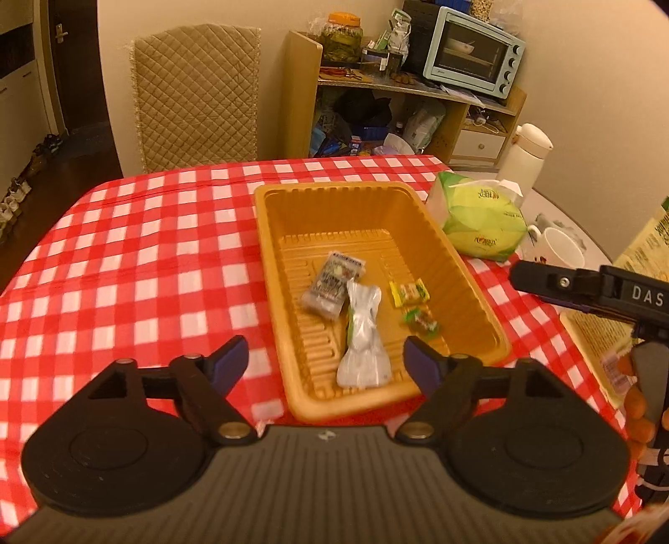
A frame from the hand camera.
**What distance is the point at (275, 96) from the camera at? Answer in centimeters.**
106.7 cm

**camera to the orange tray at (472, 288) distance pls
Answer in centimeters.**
29.1 cm

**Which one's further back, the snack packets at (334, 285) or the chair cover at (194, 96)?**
the chair cover

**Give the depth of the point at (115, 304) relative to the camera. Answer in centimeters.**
28.3 cm

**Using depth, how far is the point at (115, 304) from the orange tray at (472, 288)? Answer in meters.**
0.378 m

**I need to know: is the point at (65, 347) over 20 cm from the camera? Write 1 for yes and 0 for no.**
1

